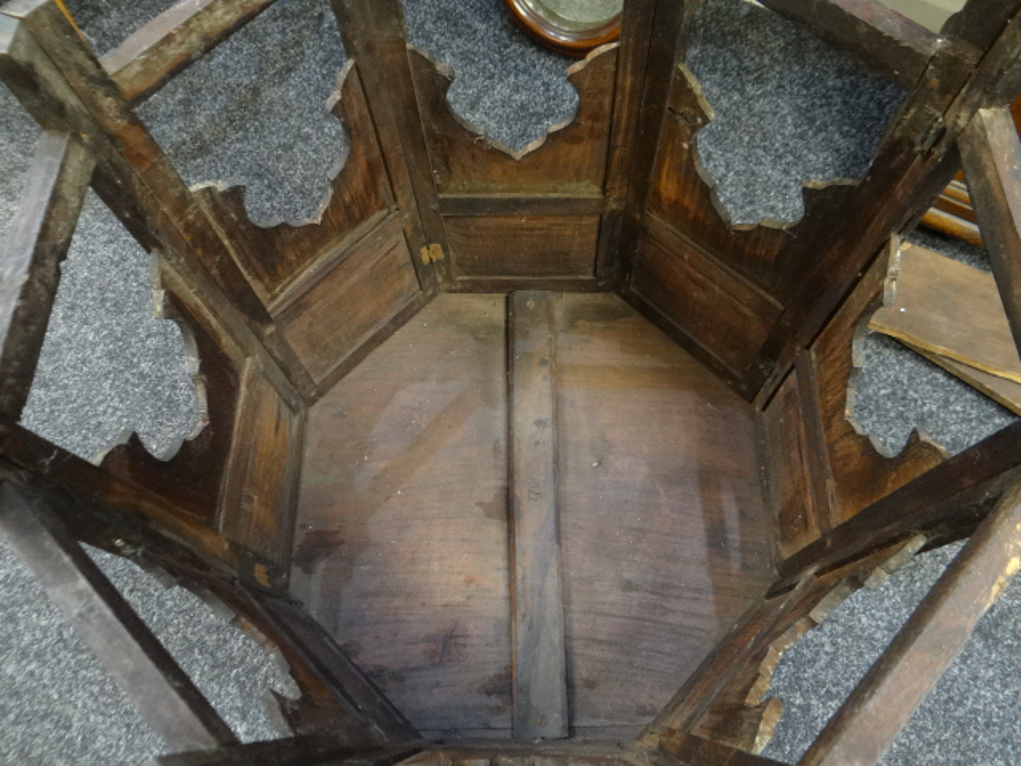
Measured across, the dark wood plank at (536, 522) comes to 43 millimetres.
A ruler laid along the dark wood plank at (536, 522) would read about 400 millimetres.
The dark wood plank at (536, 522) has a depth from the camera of 1015 millimetres.
